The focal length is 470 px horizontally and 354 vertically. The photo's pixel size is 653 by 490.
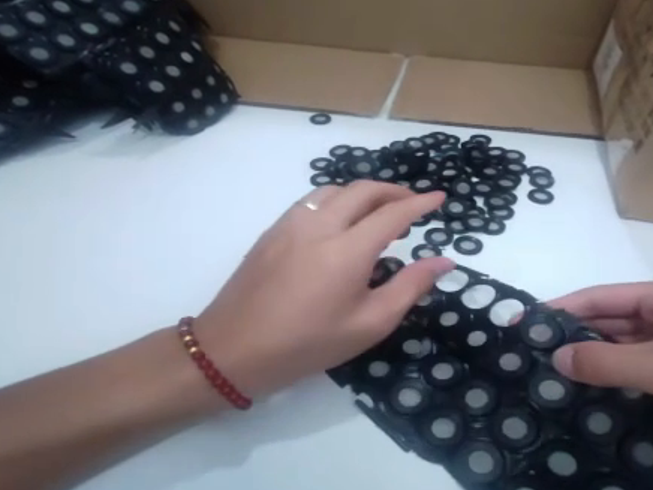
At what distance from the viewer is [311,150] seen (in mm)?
379

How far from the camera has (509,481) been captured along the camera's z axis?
0.619 ft

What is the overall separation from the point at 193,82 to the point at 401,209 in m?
0.26

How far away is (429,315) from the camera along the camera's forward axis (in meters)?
0.25

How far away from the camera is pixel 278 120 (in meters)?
0.42

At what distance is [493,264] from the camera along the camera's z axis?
28.1cm

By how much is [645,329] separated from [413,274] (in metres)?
0.11

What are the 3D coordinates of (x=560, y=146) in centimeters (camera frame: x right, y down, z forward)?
(19.5, -11.0, 36.6)

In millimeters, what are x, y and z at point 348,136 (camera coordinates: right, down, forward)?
(20, -122, 393)

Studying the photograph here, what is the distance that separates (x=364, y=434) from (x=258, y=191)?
21.5cm

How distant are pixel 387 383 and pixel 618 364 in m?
0.11

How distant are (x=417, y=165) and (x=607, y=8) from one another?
35.5cm

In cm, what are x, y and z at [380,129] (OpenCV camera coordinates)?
(4.7, -13.2, 39.7)

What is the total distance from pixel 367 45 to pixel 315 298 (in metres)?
0.45

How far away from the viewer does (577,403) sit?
7.48 inches

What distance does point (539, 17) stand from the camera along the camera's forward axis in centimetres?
45.6

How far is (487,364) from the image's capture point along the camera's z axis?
0.22 meters

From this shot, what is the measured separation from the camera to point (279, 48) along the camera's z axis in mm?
515
